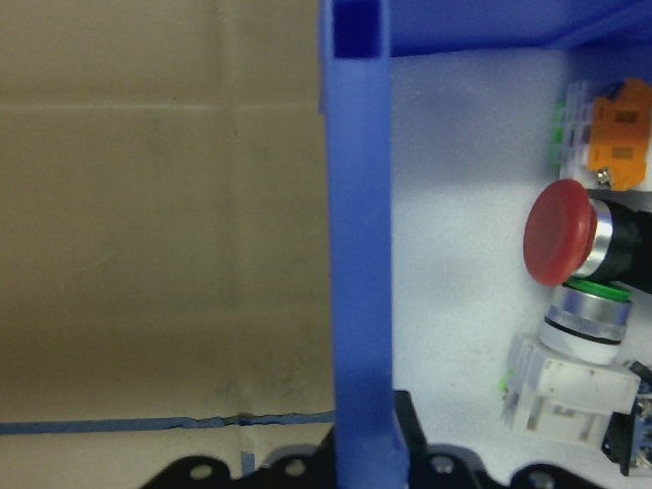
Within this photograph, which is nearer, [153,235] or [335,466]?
[335,466]

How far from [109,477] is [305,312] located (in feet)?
0.659

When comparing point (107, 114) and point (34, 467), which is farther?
point (34, 467)

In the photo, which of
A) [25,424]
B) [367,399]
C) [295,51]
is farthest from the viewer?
[25,424]

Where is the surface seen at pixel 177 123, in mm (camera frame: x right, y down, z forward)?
(-99, -81, 353)

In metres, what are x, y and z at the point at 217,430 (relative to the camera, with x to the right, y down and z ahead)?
(-0.083, 0.142, 0.409)

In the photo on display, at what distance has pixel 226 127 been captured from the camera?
14.00 inches

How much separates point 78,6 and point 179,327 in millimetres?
223

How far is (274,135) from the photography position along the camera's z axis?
0.358 metres

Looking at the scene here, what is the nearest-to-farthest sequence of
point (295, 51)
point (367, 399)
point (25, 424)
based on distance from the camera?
point (367, 399) < point (295, 51) < point (25, 424)

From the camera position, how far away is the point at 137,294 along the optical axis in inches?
14.96

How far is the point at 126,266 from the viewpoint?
0.375 meters

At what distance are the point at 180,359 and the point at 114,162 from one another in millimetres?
148

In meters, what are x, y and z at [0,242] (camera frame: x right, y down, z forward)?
(-0.223, -0.001, 0.366)

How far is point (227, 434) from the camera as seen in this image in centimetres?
41.0

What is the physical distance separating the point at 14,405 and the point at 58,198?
6.34 inches

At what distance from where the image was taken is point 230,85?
0.349 m

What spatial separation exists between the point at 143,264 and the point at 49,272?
65mm

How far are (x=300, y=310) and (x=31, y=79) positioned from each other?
236 millimetres

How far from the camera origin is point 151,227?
369mm

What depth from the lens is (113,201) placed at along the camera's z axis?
1.193 feet

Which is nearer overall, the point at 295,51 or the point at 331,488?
the point at 331,488

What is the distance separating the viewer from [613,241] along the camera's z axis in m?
0.256
